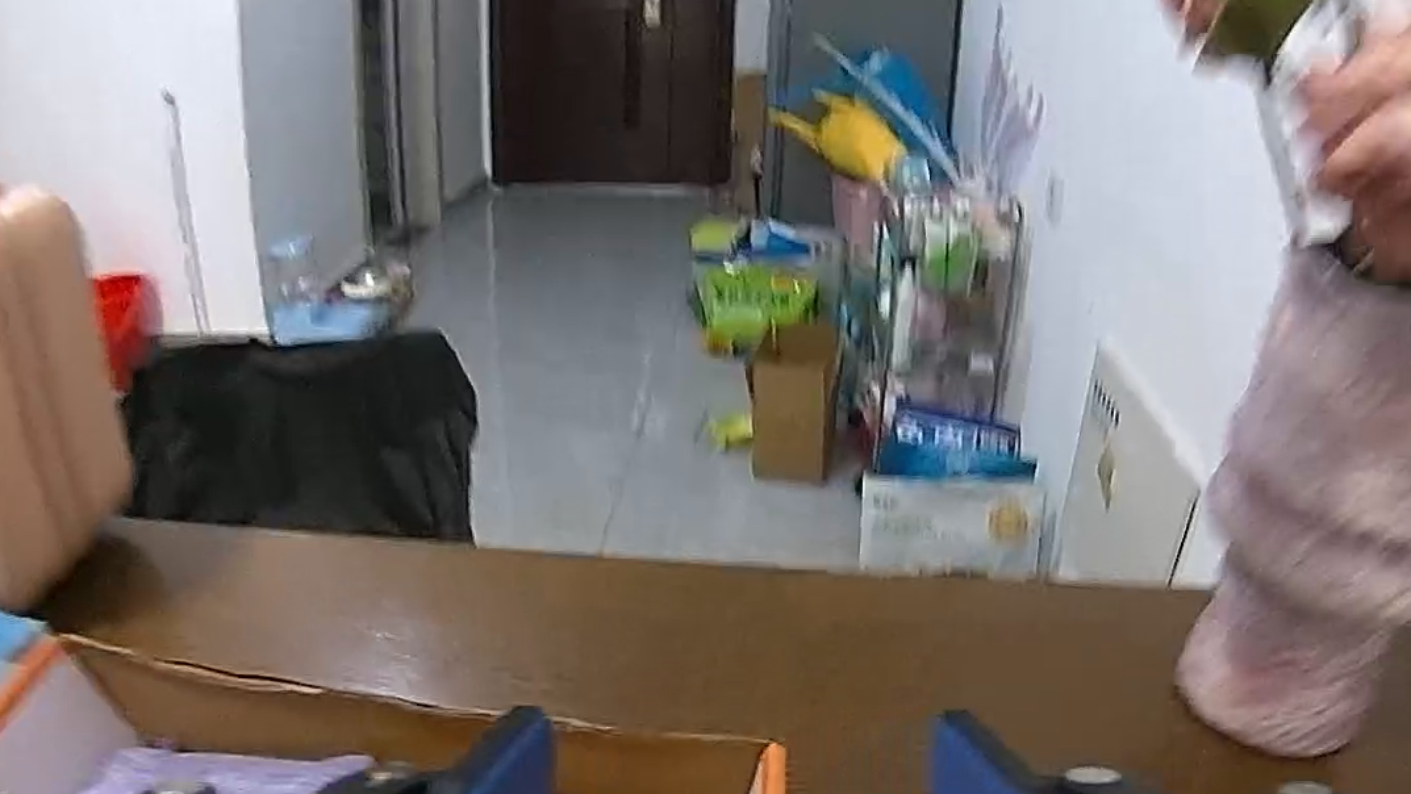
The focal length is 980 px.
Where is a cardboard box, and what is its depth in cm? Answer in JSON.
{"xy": [797, 364], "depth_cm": 206.0}
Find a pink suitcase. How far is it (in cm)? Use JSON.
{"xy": [1, 466], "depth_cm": 41.5}
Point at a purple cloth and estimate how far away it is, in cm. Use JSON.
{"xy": [250, 786], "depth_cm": 34.2}
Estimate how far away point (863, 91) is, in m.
2.438
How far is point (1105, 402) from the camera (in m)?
1.310
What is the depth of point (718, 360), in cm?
274.7
